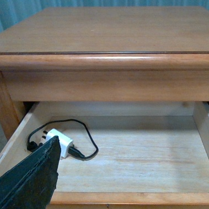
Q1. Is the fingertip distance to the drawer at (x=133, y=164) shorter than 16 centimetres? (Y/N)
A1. N

